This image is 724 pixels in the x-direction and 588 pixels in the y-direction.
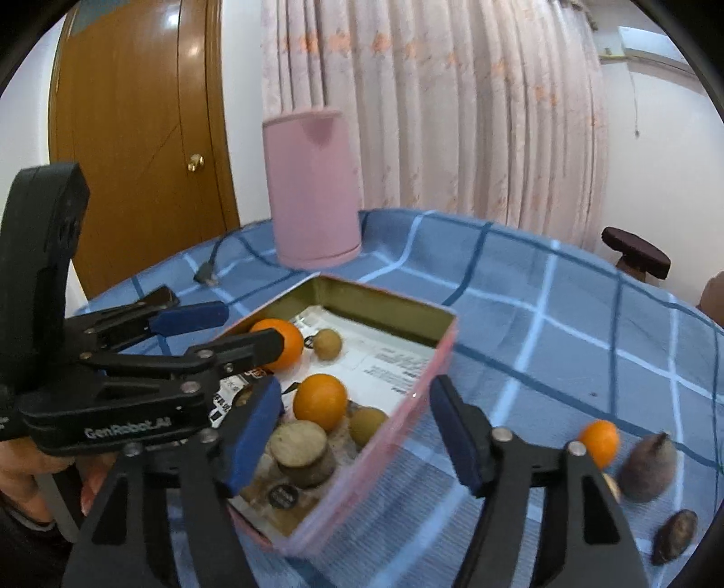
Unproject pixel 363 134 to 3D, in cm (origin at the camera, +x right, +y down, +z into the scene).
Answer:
(3.7, -66.5, 89.8)

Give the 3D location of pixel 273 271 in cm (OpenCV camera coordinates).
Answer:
(-11.8, -5.7, 39.4)

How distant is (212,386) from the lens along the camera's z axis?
9.6 cm

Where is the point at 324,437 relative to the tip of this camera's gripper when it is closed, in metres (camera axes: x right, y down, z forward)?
(-0.017, 0.034, 0.012)

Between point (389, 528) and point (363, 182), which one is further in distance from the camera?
point (363, 182)

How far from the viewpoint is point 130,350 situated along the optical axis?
0.247m

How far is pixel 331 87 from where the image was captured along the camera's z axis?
2.486ft

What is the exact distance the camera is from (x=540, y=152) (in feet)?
3.736

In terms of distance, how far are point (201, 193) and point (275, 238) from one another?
2.459 feet

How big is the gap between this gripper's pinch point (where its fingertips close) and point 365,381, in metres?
0.086

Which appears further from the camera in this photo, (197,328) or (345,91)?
(345,91)

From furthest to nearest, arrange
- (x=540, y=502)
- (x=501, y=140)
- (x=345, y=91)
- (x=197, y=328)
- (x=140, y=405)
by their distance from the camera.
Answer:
1. (x=501, y=140)
2. (x=345, y=91)
3. (x=197, y=328)
4. (x=540, y=502)
5. (x=140, y=405)

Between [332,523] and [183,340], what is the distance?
24.5 centimetres

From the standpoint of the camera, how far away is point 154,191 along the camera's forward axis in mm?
788

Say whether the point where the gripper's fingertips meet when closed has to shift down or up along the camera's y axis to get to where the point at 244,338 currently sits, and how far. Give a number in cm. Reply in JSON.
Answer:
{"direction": "up", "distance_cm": 2.3}

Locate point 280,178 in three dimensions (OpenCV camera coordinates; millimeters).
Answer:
(-99, -178, 339)

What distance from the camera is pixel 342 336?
0.856 ft

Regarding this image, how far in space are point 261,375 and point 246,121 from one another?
39.95 inches

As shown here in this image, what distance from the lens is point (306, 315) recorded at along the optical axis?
282mm

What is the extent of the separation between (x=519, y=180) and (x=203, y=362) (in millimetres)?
1558

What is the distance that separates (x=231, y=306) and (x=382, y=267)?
206 mm

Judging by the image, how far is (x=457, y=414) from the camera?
8.7cm

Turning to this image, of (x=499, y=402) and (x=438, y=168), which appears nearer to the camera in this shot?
(x=499, y=402)

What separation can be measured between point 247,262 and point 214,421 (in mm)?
300

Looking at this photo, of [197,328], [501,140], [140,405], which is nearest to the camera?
[140,405]

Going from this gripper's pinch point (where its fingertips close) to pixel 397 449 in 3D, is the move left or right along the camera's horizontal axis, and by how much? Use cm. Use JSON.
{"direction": "right", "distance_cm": 2.7}

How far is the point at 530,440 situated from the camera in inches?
5.88
